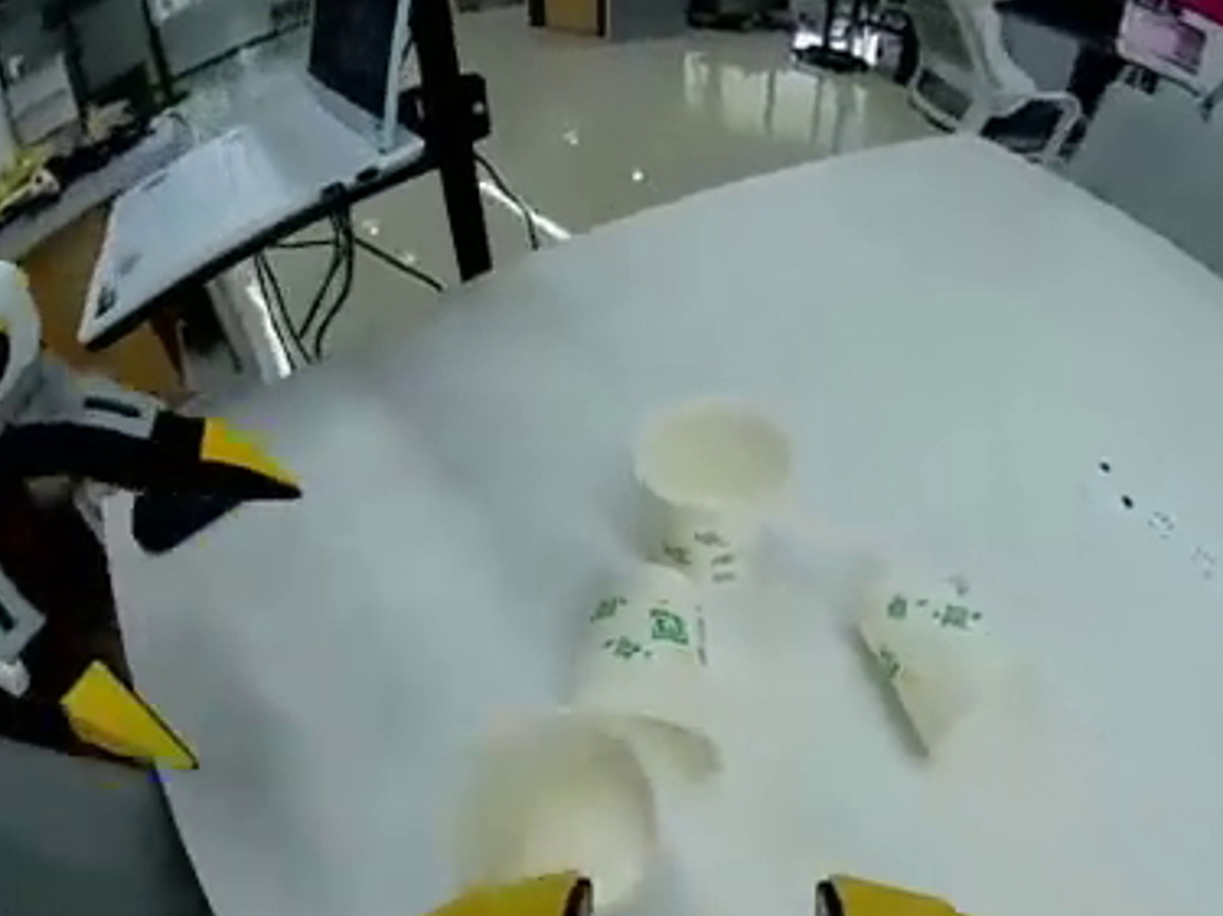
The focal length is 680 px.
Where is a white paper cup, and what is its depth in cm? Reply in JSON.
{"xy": [712, 461], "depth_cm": 31.7}
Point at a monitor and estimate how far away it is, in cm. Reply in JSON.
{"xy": [357, 30], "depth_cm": 35.1}
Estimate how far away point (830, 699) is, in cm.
33.1
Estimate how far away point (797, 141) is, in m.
2.517
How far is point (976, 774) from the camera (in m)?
0.308
